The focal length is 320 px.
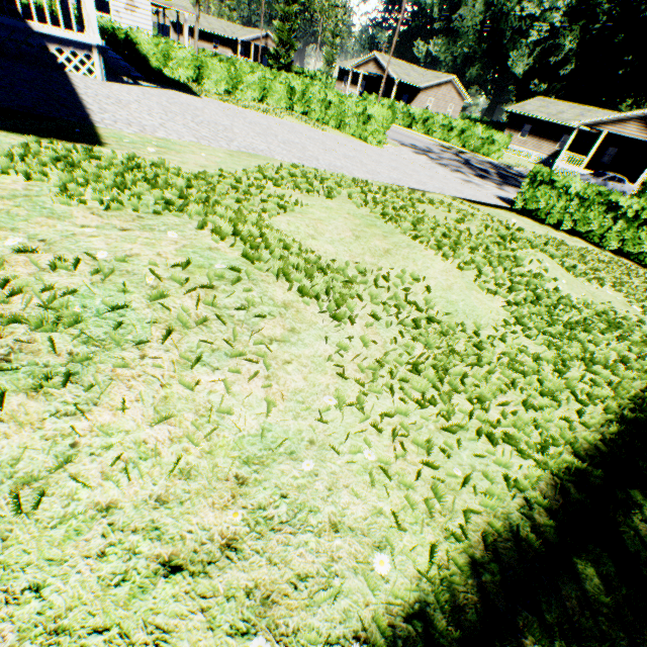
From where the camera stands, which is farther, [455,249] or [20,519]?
[455,249]

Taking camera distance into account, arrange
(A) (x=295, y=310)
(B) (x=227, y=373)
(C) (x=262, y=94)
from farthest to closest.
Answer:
1. (C) (x=262, y=94)
2. (A) (x=295, y=310)
3. (B) (x=227, y=373)

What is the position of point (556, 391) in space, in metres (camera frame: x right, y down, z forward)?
(2.14, 0.63, 2.97)

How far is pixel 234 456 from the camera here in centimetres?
178

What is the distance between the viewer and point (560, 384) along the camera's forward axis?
2971 millimetres

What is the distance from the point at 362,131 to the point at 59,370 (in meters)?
22.8

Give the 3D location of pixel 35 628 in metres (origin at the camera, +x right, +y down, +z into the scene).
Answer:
(-1.01, 1.07, 1.14)

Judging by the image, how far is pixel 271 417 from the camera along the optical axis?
2.02 meters

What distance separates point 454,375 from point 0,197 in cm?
403

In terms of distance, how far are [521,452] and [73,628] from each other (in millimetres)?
2530

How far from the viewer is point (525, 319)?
3.86 metres

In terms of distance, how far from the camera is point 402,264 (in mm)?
3779

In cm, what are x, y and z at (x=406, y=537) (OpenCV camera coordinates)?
(43, 111, 168)

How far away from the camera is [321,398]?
224 centimetres

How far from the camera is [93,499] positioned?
1479 mm

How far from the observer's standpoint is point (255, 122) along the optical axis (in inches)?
467

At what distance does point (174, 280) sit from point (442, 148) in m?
33.8

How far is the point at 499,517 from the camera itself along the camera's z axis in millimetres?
1880

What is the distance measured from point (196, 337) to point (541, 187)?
1567 centimetres

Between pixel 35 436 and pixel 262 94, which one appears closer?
pixel 35 436

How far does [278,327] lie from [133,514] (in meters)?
1.35

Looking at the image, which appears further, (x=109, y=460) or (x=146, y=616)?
(x=109, y=460)

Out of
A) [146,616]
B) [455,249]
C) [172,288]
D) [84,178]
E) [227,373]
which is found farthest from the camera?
[455,249]
